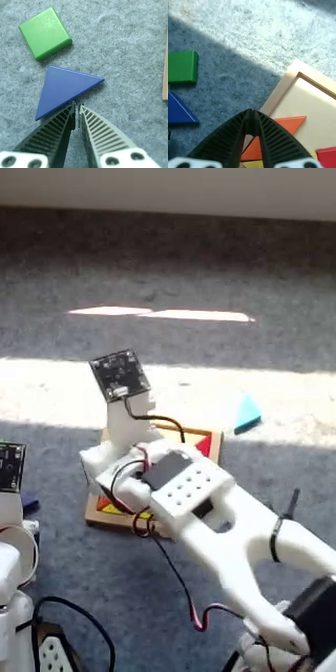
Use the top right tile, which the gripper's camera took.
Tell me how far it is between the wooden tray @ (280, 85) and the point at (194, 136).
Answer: 10.7 centimeters
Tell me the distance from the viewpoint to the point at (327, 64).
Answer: 15.2 centimeters
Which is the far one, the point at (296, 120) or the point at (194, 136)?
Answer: The point at (194, 136)
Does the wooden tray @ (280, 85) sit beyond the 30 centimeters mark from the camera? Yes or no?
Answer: No
